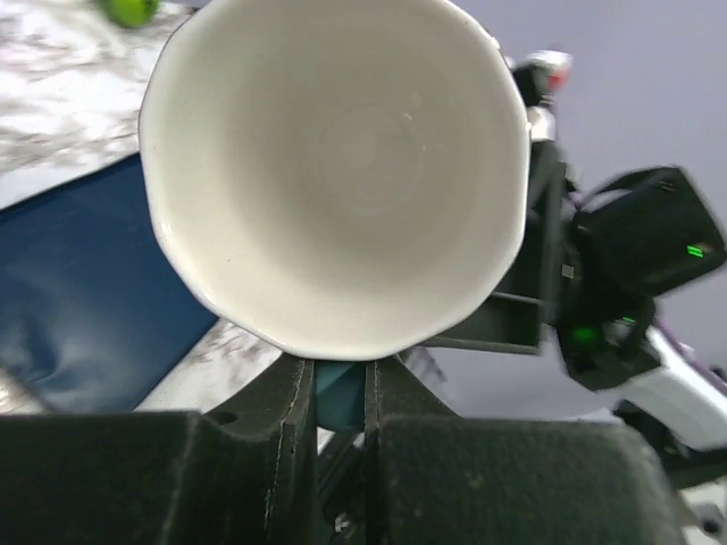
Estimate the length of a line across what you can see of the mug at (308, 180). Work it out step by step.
Physical size ≈ 8.1 cm
Endpoints: (145, 180), (526, 180)
Size in pixels = 526 − 145 = 381 px
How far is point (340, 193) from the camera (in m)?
0.11
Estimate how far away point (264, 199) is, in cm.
11.2
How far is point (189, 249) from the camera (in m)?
0.10
